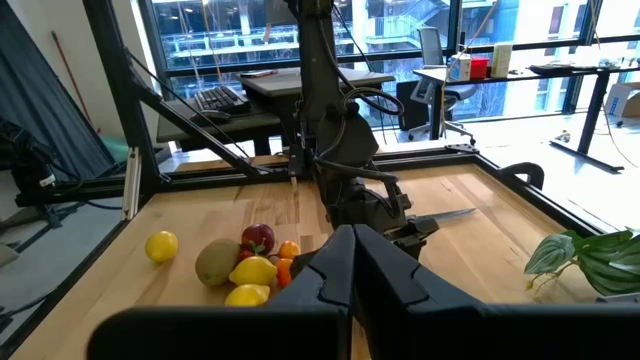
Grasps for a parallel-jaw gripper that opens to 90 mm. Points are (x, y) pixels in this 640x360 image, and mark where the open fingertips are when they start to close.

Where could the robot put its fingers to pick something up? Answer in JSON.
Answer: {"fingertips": [[135, 262], [191, 245]]}

